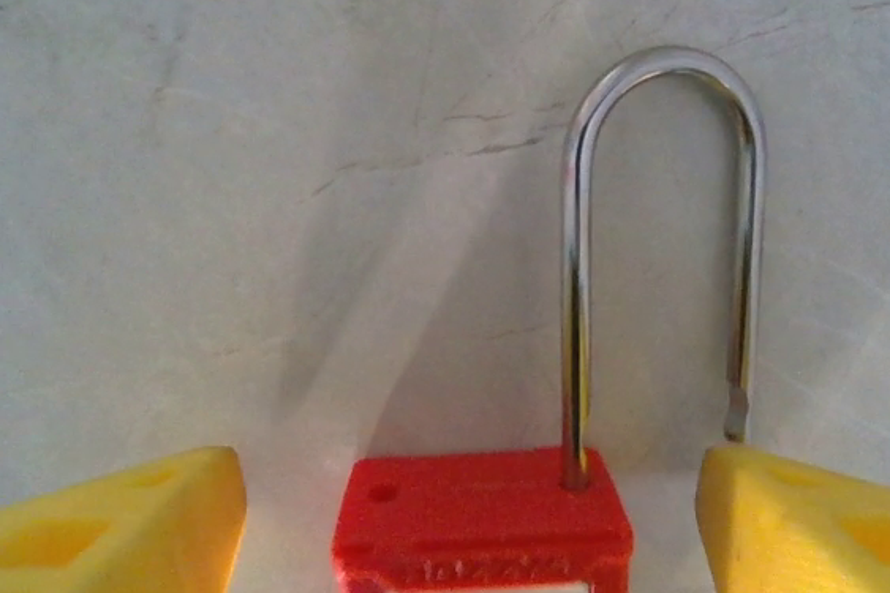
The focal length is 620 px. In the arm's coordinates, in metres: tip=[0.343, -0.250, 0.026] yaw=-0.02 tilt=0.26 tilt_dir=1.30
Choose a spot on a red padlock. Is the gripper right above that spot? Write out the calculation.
Red padlock: pixel (482, 530)
Spot straight below the gripper: (470, 482)
Gap right in the image ≈ 0.001 m
Gap up in the image ≈ 0.001 m
Image right, in the arm's axes = (cos(yaw), sin(yaw)) = (cos(-0.02), sin(-0.02)) = (1.000, -0.020)
Image up, in the arm's axes = (-sin(yaw), cos(yaw)) = (0.020, 1.000)
Move = gap right * image right + gap up * image up = 0.001 * (1.000, -0.020) + 0.001 * (0.020, 1.000) = (0.001, 0.001) m
Target = tip + move = (0.343, -0.250) + (0.001, 0.001) = (0.344, -0.249) m
Length of the move = sqrt(0.001^2 + 0.001^2) = 0.001 m
Lined up (within 0.02 m)? 0.001 < 0.02, so yes
